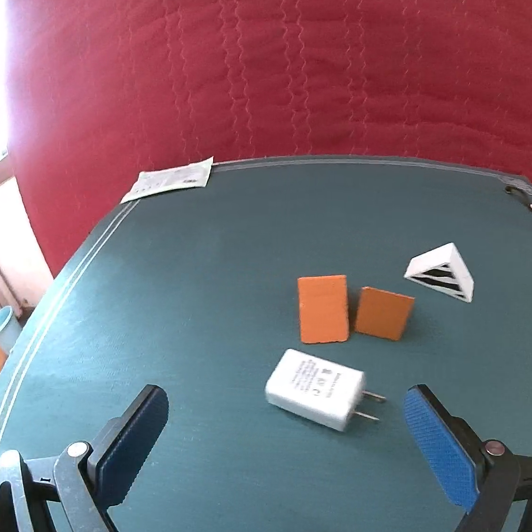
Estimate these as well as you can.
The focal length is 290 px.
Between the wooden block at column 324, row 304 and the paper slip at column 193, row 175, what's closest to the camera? wooden block
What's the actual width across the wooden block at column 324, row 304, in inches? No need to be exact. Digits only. 1
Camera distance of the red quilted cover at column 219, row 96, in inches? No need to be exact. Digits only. 15
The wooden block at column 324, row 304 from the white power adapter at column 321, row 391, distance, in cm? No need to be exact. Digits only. 6
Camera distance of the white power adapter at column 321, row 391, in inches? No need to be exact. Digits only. 5
